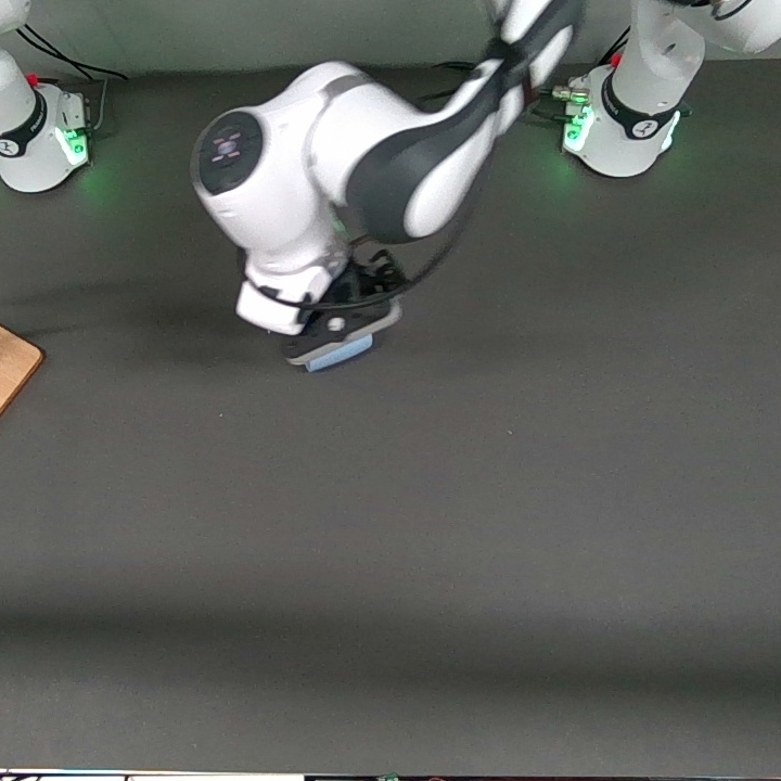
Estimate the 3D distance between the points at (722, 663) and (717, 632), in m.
0.04
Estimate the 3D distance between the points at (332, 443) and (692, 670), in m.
0.58
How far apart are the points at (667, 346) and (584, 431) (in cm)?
20.2
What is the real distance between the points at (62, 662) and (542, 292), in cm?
91.9
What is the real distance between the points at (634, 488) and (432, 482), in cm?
29.3
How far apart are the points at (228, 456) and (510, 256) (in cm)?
57.2
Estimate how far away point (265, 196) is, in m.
0.55
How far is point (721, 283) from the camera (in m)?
1.15
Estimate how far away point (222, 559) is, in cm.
103.1
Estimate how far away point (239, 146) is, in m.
0.54
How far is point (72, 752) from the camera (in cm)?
94.9
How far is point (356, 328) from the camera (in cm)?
68.1
